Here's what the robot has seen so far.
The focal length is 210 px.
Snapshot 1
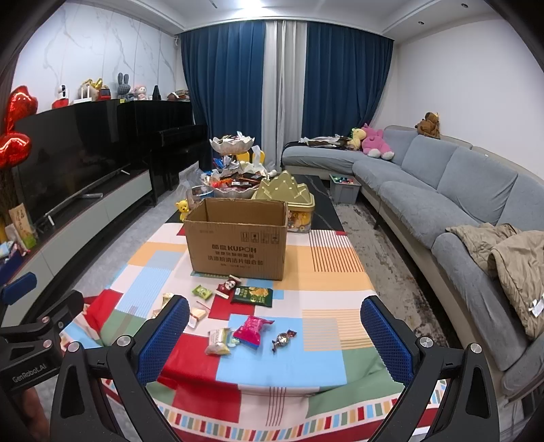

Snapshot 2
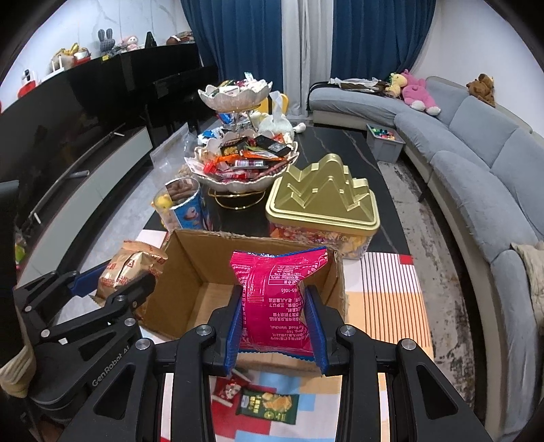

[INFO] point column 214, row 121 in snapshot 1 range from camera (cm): 256.1
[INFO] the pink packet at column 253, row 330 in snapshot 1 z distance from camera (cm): 35.3
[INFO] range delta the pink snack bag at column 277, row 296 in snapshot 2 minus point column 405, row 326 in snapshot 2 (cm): -21.7
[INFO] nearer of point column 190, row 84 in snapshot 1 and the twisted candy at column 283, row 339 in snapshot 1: twisted candy at column 283, row 339 in snapshot 1
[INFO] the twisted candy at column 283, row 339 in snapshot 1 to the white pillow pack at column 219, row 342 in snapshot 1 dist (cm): 11.7
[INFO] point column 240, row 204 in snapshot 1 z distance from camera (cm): 57.1
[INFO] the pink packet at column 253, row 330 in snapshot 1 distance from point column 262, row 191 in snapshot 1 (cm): 45.7
